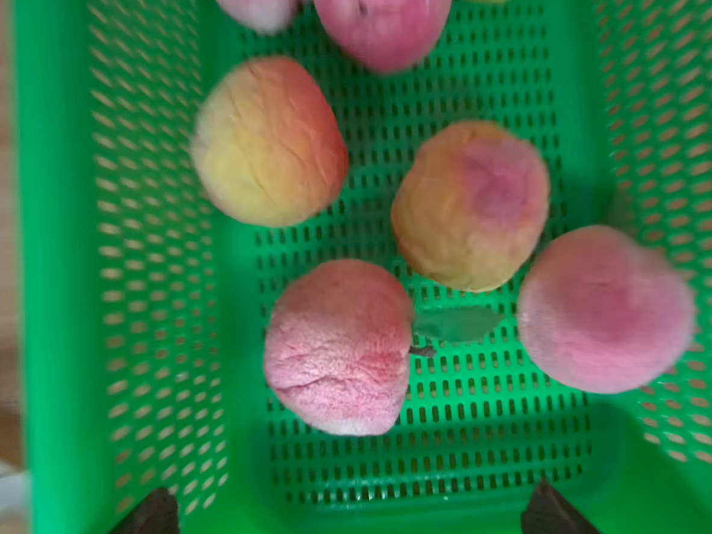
To centre the green basket seen at [676, 65] in a zoomed-in view, which direction should the image itself be dragged, right or left?
Left.
Suppose the green basket seen at [676, 65] gets bumped rightward in the photo. Does that move it toward the centre?
No.
